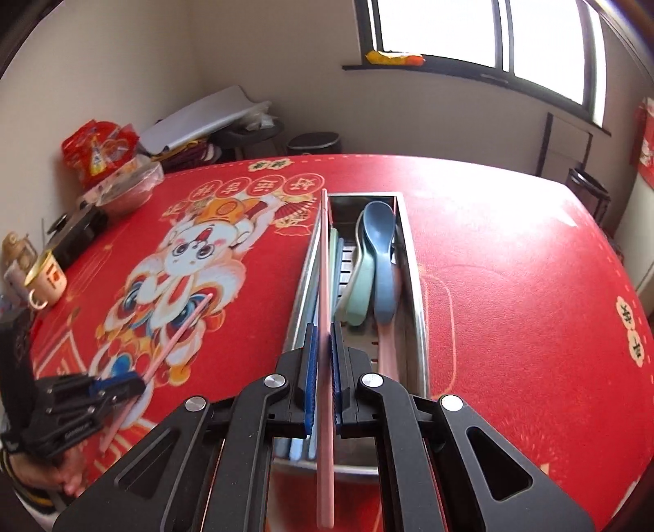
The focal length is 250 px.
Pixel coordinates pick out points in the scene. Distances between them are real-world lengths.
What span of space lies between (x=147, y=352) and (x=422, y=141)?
125.7 centimetres

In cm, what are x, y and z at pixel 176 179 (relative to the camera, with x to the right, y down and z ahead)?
(-39.0, -25.2, 56.7)

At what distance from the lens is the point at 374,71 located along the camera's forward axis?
0.83 m

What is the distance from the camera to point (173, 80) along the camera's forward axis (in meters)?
0.79

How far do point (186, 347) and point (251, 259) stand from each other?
12.9 centimetres

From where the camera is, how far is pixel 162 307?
0.26m

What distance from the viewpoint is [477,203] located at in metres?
0.33

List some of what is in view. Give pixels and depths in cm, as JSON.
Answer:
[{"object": "dark blue spoon", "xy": [380, 254], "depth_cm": 23.1}, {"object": "pale green spoon", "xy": [362, 287], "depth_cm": 21.4}, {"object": "pink handle", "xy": [384, 348], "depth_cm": 19.0}, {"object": "metal tray", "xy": [417, 287], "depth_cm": 18.6}]

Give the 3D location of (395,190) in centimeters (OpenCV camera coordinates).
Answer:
(11.4, -12.7, 36.7)

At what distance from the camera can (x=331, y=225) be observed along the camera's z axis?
0.980 feet

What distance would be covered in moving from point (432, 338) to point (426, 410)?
14.0 cm

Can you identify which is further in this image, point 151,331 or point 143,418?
point 151,331

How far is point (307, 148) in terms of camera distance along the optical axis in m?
0.96

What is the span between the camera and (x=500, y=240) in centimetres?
26.5

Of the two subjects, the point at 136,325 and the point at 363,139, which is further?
the point at 363,139

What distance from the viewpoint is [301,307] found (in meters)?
0.19

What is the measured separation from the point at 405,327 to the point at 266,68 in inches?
50.60

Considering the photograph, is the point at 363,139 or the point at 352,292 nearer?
the point at 352,292
